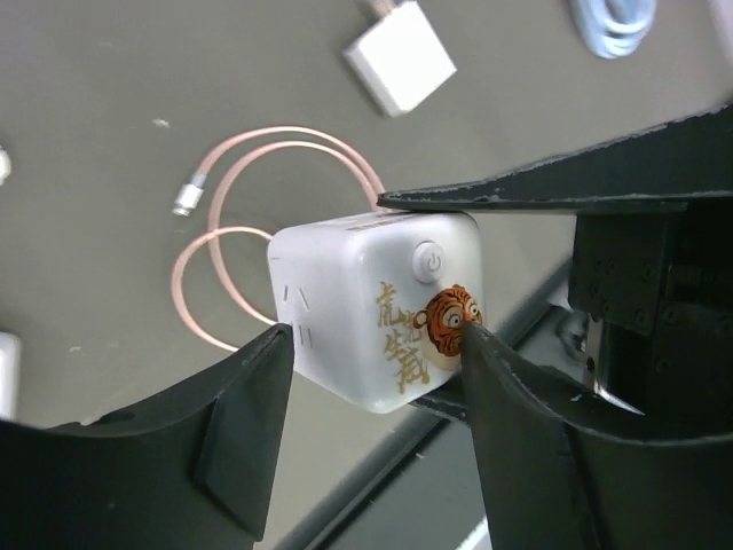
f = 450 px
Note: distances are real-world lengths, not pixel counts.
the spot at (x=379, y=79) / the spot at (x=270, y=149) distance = 9.0 cm.
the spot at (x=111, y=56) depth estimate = 26.8 cm.
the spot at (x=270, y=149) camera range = 31.3 cm.
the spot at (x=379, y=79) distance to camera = 31.0 cm.
